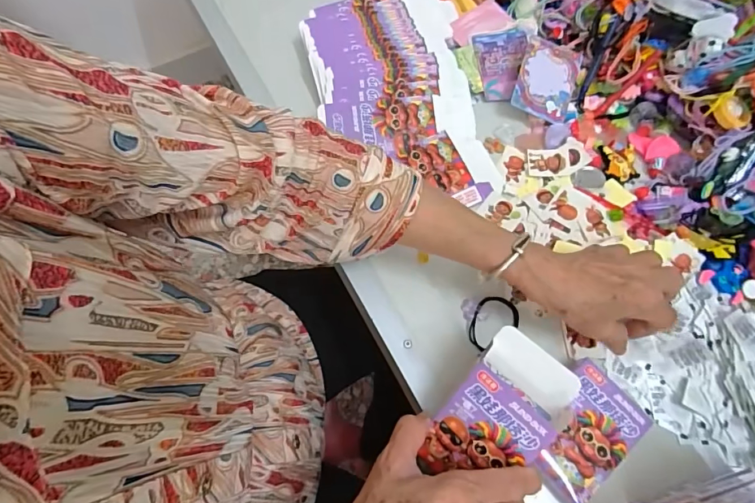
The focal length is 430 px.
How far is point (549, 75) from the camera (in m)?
0.458
